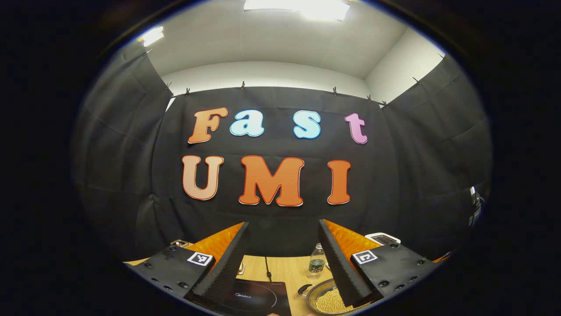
How far from the camera would you say pixel <385, 212> is? Answer in m.
Answer:
The depth is 0.625 m.
how far away is pixel <349, 106> from the camera in this shot
Answer in m.
Answer:
The camera is 1.003 m from pixel <349, 106>.
Looking at this photo, what's the depth of pixel <253, 139>? Answer in m.
Answer:
The depth is 0.870 m.
Pixel <380, 123> vs pixel <262, 214>, which is nearer the lens?
Answer:
That would be pixel <262, 214>.
Tell me the distance from the viewpoint to pixel <343, 136>. Answer in m.
Answer:
Depth: 0.886 m.
